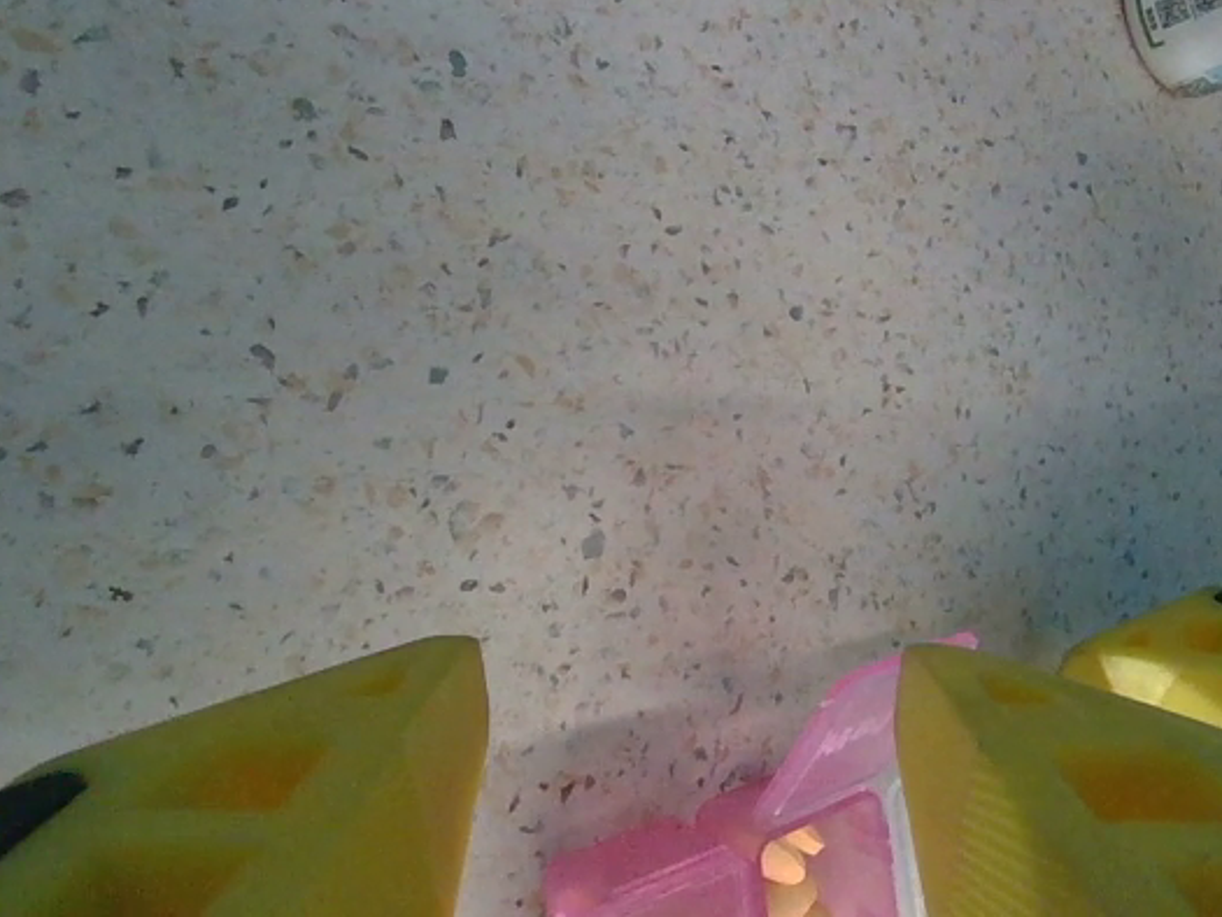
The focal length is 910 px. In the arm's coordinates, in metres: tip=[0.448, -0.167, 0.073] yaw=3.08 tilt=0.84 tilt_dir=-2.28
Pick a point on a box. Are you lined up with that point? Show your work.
Box: pixel (806, 825)
Spot straight below the gripper: (480, 625)
Gap right in the picture: about 0.048 m
Gap up in the picture: about -0.032 m
Picture right, in the arm's axes = (cos(yaw), sin(yaw)) = (cos(3.08), sin(3.08)) = (-0.998, 0.062)
Picture up, in the arm's axes = (-sin(yaw), cos(yaw)) = (-0.062, -0.998)
Move = gap right * picture right + gap up * picture up = 0.048 * (-0.998, 0.062) + (-0.032) * (-0.062, -0.998) = (-0.046, 0.035) m
Target = tip + move = (0.448, -0.167) + (-0.046, 0.035) = (0.402, -0.132) m
Distance to move = sqrt((-0.046)^2 + 0.035^2) = 0.058 m
Lined up (within 0.02 m)? 0.058 >= 0.02, so no
